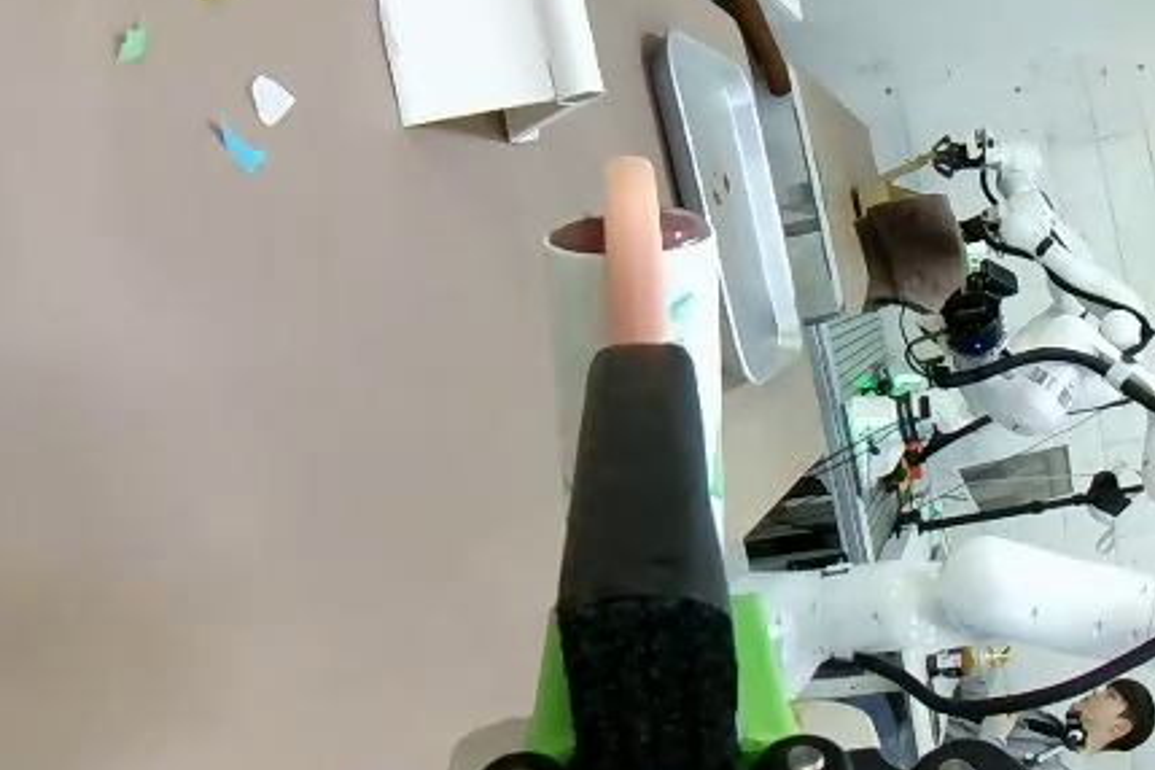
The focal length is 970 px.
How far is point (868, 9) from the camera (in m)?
3.999
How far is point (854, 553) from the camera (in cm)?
234.7
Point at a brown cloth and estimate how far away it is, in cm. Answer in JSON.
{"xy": [914, 243], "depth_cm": 107.7}
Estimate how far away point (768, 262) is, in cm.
115.7
